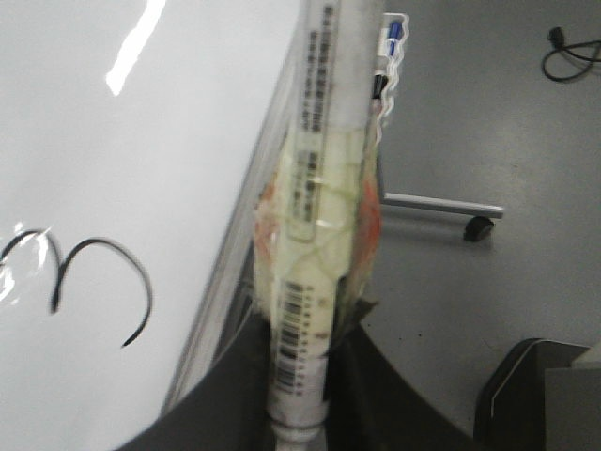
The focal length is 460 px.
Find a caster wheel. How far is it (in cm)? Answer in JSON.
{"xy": [479, 227], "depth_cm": 113.2}
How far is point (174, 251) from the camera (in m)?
0.26
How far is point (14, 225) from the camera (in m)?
0.21
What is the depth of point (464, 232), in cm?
117.2
